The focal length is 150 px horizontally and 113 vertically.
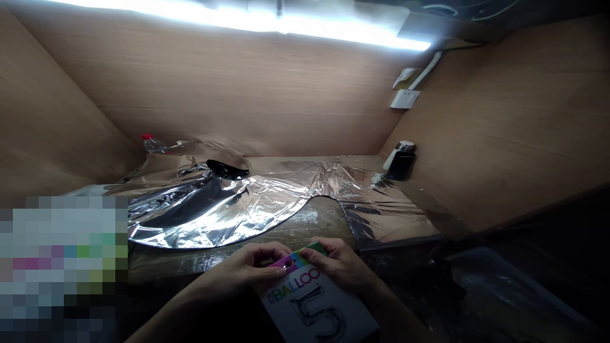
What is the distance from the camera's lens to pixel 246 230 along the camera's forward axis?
16.31 inches

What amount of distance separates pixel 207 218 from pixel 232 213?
66mm

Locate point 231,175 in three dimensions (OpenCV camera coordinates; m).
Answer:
(-0.301, 0.027, 0.584)

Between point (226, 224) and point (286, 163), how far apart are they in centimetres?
41.5

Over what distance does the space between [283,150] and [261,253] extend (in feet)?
2.00

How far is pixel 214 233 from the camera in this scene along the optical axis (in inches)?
15.72

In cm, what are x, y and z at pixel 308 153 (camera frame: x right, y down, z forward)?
(0.0, -12.3, 81.4)

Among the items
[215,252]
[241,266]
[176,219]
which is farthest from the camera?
[176,219]

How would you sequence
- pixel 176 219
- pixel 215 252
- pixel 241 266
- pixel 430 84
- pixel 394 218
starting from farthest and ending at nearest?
pixel 430 84, pixel 394 218, pixel 176 219, pixel 215 252, pixel 241 266

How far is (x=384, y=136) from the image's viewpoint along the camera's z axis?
2.652 feet

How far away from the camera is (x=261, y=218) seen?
45.2 cm

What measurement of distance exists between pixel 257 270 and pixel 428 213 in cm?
58.9

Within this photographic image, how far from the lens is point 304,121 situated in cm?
67.3

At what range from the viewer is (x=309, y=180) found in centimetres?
61.6

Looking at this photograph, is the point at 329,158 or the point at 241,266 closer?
the point at 241,266

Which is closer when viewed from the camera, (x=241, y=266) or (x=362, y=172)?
(x=241, y=266)

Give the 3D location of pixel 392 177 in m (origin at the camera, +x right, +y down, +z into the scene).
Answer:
(0.378, 0.041, 0.673)

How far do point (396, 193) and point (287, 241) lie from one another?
47.4 centimetres

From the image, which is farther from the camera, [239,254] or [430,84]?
[430,84]

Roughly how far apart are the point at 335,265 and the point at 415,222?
385mm

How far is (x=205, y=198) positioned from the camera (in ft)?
1.55

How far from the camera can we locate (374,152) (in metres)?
0.90

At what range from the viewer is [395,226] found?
46.6 centimetres
